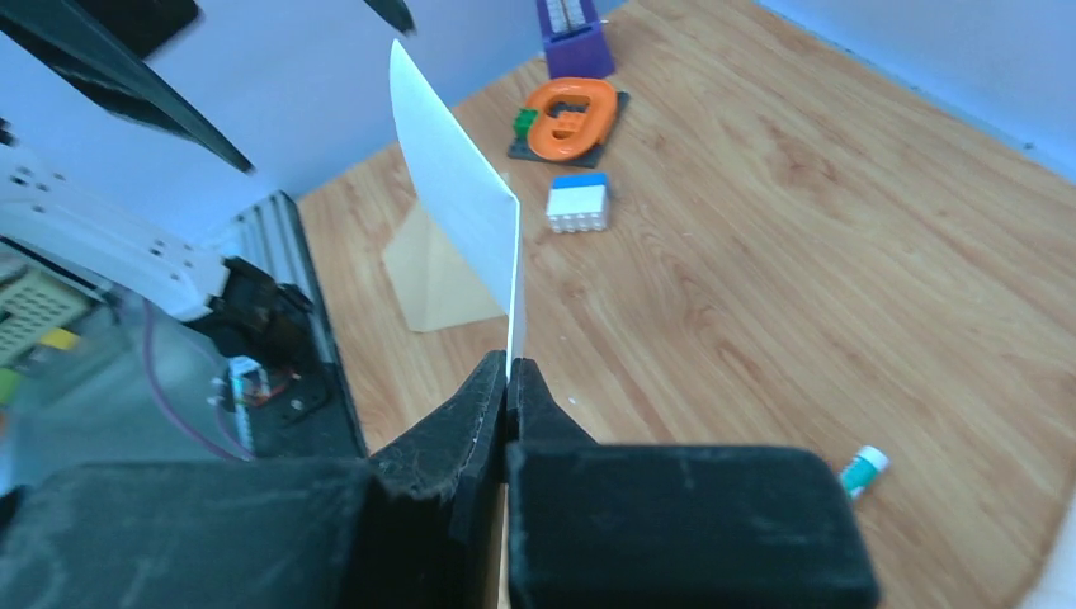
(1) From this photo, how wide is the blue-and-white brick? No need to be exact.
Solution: Maybe 7 centimeters.
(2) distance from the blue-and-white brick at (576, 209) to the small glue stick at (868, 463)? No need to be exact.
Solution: Around 37 centimeters.
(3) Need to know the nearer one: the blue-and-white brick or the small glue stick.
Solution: Should be the small glue stick.
